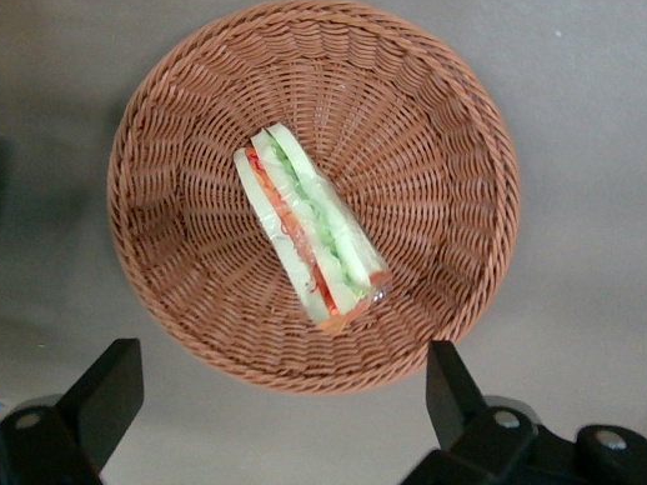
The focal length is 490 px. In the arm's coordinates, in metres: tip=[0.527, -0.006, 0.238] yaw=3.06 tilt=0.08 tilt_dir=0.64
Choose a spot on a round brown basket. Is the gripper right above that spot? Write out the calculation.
Round brown basket: at (380, 103)
Going straight down, the gripper lands at: (317, 223)
Error right in the image ≈ 0.043 m
Error up in the image ≈ 0.073 m
Image right, in the arm's axes = (cos(yaw), sin(yaw)) = (cos(3.06), sin(3.06)) = (-0.997, 0.082)
Image up, in the arm's axes = (-sin(yaw), cos(yaw)) = (-0.082, -0.997)
Move = error right · image right + error up · image up = 0.043 · (-0.997, 0.082) + 0.073 · (-0.082, -0.997) = (-0.049, -0.069) m
Target = tip + move = (0.527, -0.006) + (-0.049, -0.069) = (0.478, -0.075) m
Length of the move = √((-0.049)² + (-0.069)²) = 0.085 m
Lined up (within 0.02 m)? 0.085 ≥ 0.02, so no
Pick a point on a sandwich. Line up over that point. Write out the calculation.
Sandwich: at (336, 271)
Going straight down, the gripper lands at: (317, 223)
Error right in the image ≈ 0.013 m
Error up in the image ≈ -0.023 m
Image right, in the arm's axes = (cos(yaw), sin(yaw)) = (cos(3.06), sin(3.06)) = (-0.997, 0.082)
Image up, in the arm's axes = (-sin(yaw), cos(yaw)) = (-0.082, -0.997)
Move = error right · image right + error up · image up = 0.013 · (-0.997, 0.082) + (-0.023) · (-0.082, -0.997) = (-0.011, 0.024) m
Target = tip + move = (0.527, -0.006) + (-0.011, 0.024) = (0.516, 0.018) m
Length of the move = √((-0.011)² + 0.024²) = 0.026 m
Lined up before the move (within 0.02 m)? 0.026 ≥ 0.02, so no
